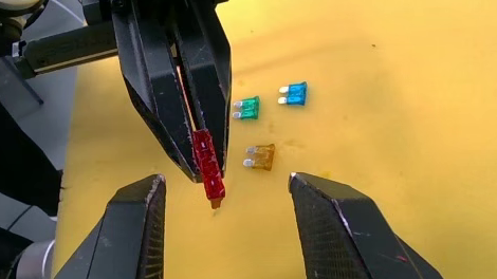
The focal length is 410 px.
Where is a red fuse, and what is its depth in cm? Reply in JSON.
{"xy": [204, 149], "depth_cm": 10.3}
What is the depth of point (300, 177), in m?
0.106
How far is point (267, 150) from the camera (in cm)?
27.4
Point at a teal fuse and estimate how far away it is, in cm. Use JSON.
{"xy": [249, 106], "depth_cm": 30.0}
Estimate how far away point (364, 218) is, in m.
0.072
